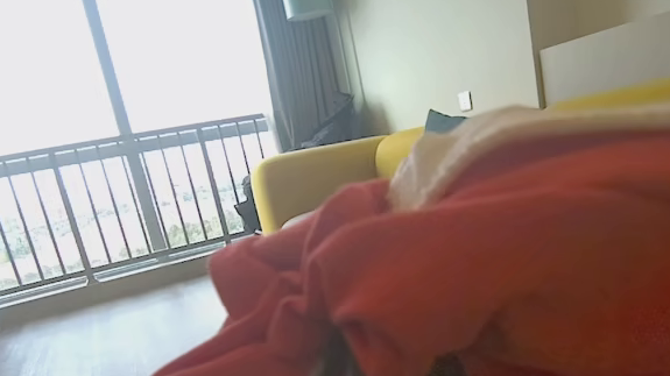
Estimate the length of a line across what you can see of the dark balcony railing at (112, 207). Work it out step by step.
Real size ~ 74.8 cm
Opposite edges: (99, 140), (125, 273)
Size in pixels = sqrt((125 - 99)**2 + (273 - 140)**2) = 136 px
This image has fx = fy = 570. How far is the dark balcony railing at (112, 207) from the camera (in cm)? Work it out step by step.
Depth = focal length * real size / size in pixels = 570 * 74.8 / 136 = 313.5 cm
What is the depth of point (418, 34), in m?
2.767
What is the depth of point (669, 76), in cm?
154.5
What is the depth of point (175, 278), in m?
3.216
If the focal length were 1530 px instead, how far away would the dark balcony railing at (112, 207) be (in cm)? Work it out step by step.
Depth = focal length * real size / size in pixels = 1530 * 74.8 / 136 = 841.5 cm
